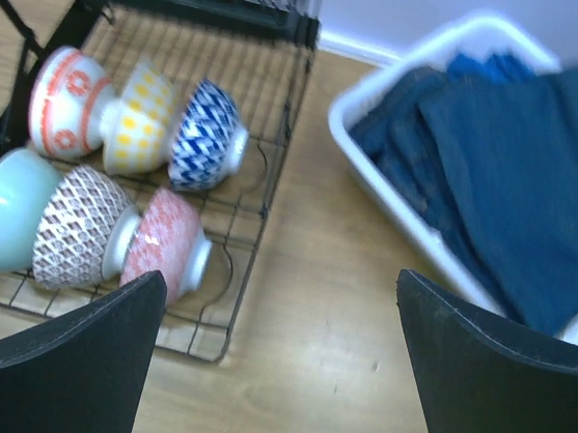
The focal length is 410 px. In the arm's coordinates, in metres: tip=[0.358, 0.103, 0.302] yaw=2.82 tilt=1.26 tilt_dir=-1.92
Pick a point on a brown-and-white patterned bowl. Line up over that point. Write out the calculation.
Brown-and-white patterned bowl: pixel (88, 210)
Going straight down, the gripper lands at: (267, 351)
Gap right in the picture: about -0.150 m
Gap up in the picture: about 0.100 m
Picture right, in the arm's axes = (cos(yaw), sin(yaw)) = (cos(2.82), sin(2.82)) = (-0.949, 0.316)
Picture up, in the arm's axes = (-sin(yaw), cos(yaw)) = (-0.316, -0.949)
Move = gap right * picture right + gap up * picture up = -0.150 * (-0.949, 0.316) + 0.100 * (-0.316, -0.949) = (0.111, -0.142) m
New position = tip + move = (0.358, 0.103) + (0.111, -0.142) = (0.469, -0.039) m
Distance to move = sqrt(0.111^2 + (-0.142)^2) = 0.180 m
Lined up to begin with (within 0.02 m)? 0.180 >= 0.02, so no
